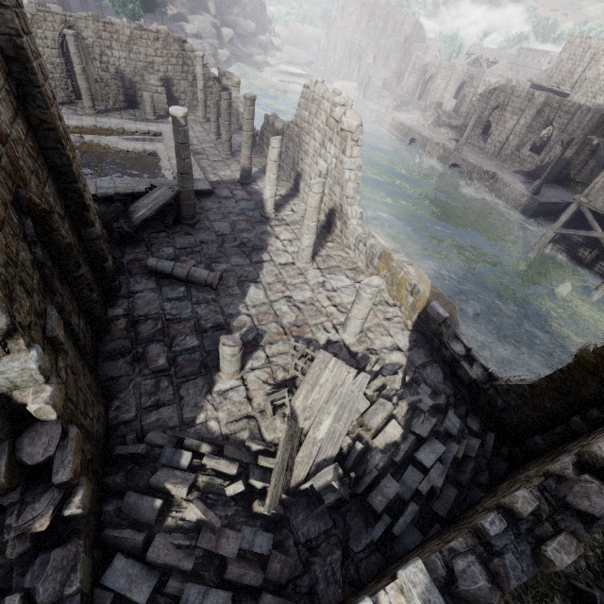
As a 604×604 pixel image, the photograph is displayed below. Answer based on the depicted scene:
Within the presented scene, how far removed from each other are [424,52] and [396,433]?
279 ft

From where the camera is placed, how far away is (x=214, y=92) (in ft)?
77.0

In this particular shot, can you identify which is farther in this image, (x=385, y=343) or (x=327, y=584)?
(x=385, y=343)

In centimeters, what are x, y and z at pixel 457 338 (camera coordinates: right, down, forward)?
(484, 113, 941)

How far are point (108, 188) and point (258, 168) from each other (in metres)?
8.12

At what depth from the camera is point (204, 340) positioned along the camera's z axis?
27.7 feet

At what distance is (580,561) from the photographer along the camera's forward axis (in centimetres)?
771

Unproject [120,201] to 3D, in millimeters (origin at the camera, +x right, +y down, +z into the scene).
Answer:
(-7266, -4020, 12078)

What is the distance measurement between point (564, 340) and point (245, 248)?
17.6 m

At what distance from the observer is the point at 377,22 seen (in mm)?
60156

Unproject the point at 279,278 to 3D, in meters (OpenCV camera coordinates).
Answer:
(-0.81, -0.84, 10.99)

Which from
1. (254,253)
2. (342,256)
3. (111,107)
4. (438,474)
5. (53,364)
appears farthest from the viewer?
(111,107)

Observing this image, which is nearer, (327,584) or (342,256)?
(327,584)

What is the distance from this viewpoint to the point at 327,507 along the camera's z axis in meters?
6.13

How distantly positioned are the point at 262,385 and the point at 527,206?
3088 cm

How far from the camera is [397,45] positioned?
63562mm

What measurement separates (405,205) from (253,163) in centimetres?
1448

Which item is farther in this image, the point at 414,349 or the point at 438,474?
the point at 414,349

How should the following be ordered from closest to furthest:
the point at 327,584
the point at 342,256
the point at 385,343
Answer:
the point at 327,584 < the point at 385,343 < the point at 342,256

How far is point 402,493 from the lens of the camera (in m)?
6.21

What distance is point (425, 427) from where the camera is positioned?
6961 millimetres

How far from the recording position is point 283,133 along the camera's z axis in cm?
1636

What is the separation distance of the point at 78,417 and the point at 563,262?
29.7 metres
